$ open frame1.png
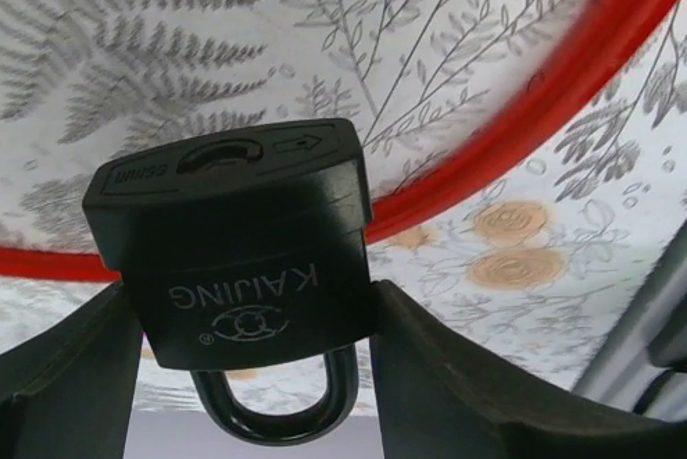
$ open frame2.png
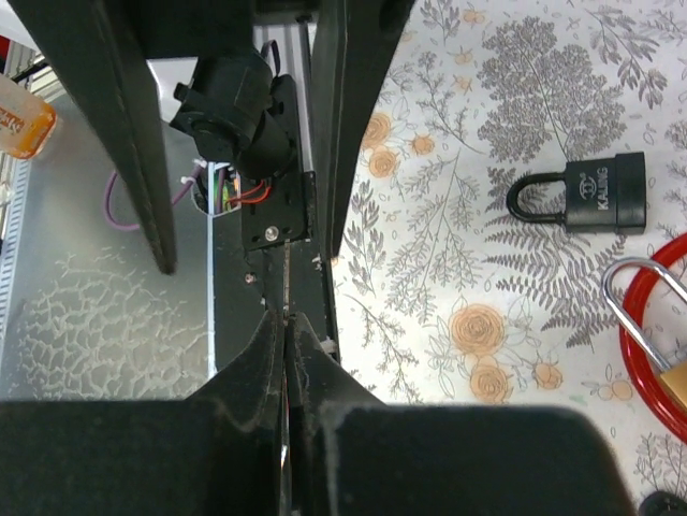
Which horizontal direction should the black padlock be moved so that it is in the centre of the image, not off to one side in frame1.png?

right

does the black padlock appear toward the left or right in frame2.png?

right

